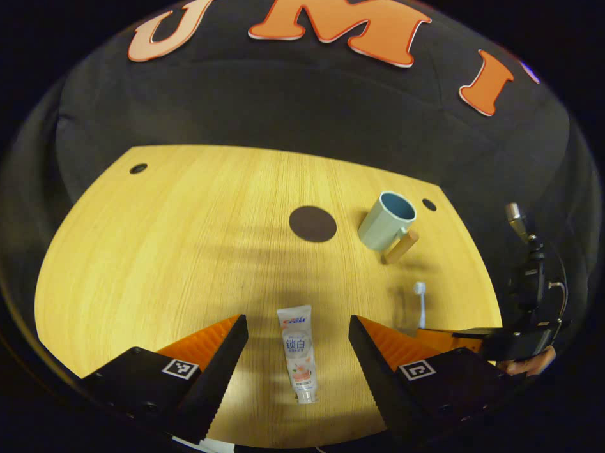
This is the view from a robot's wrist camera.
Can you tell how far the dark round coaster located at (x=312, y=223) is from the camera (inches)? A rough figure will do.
Around 17 in.

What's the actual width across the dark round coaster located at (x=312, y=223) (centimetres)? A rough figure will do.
Just about 10 cm.

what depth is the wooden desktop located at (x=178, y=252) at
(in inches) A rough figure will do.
Estimated at 13 in.

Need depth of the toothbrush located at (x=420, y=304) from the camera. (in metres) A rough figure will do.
About 0.35 m.

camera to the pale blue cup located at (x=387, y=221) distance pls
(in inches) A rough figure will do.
Roughly 13 in from the viewpoint.

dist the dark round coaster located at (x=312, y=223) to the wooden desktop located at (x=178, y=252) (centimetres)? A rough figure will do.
The distance is about 28 cm.

